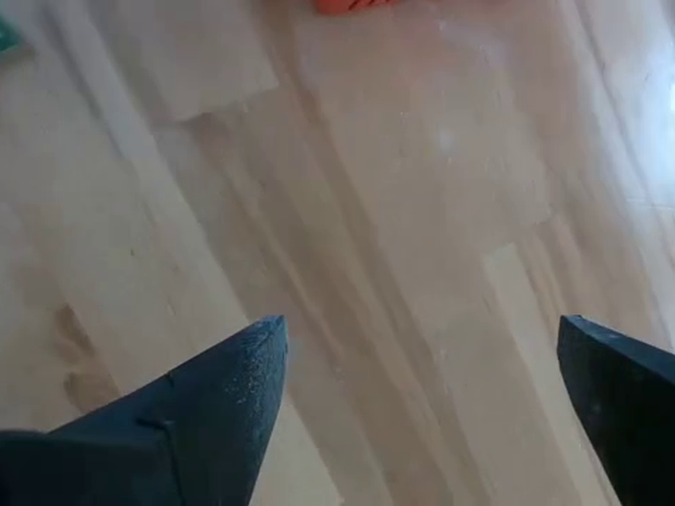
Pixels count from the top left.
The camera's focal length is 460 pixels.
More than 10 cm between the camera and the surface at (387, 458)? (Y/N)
Y
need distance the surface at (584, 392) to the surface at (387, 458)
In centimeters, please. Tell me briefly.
Estimated: 9.9 cm.
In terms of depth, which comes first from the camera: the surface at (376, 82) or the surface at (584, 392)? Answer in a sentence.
That's the surface at (584, 392).
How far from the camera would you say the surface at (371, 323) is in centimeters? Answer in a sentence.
Its depth is about 16.7 cm.
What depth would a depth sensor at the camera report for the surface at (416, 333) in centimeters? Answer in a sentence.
The camera is 17.1 cm from the surface at (416, 333).
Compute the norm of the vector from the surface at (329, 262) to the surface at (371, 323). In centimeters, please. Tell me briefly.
Close to 2.8 cm.
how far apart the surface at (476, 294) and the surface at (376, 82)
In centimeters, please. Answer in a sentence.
It's about 8.9 cm.
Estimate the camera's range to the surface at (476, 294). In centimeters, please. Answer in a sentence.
It's 17.6 cm away.
